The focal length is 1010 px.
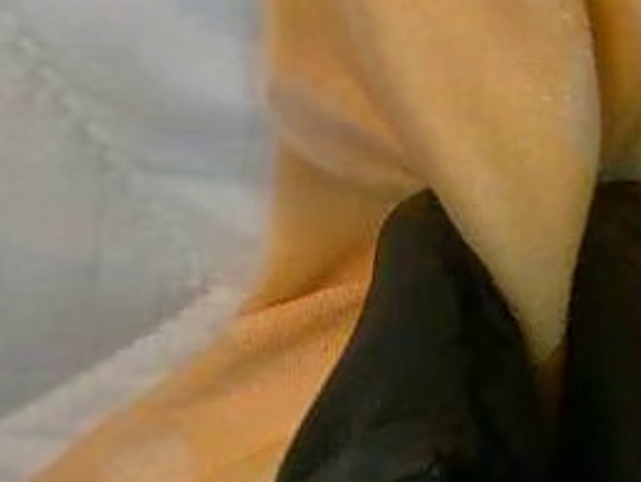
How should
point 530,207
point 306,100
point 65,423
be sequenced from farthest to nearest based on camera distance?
point 65,423
point 306,100
point 530,207

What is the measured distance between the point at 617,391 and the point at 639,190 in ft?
0.07

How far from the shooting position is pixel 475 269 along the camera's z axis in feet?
0.22

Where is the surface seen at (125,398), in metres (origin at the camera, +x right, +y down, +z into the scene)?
(-0.024, 0.019, 0.128)

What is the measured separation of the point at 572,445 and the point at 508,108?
23mm

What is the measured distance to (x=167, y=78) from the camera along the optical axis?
109 millimetres

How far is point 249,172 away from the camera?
4.40 inches

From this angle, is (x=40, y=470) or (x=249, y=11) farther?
(x=40, y=470)

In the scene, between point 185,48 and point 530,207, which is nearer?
point 530,207

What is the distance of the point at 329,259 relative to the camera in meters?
0.11

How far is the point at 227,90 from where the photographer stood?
0.11 metres

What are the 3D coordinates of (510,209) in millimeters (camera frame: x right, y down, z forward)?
(13, -2, 68)

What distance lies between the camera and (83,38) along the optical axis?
10.9 cm

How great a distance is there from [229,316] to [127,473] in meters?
0.02

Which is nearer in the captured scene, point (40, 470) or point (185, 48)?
point (185, 48)

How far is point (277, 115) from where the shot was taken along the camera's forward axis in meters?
0.10

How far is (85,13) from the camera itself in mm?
108

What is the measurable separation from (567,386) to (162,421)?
6.3cm

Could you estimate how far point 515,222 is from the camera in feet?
0.22

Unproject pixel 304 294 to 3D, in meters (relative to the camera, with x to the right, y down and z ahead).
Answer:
(-0.002, 0.006, 0.111)

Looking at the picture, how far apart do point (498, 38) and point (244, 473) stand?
0.06 m

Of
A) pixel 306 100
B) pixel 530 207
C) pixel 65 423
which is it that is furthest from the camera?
pixel 65 423
